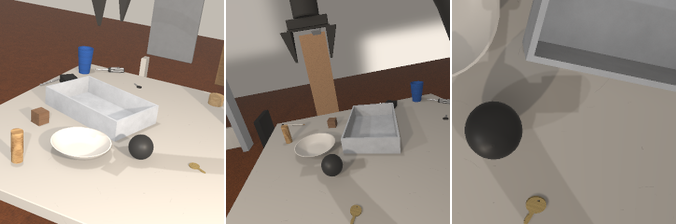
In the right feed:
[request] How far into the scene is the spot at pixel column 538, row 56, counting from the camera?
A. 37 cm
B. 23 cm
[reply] A. 37 cm
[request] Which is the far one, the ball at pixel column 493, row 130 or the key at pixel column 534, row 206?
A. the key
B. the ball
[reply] A. the key
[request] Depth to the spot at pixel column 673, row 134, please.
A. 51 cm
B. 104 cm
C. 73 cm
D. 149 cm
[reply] A. 51 cm
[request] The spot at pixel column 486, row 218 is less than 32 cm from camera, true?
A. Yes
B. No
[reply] B. No
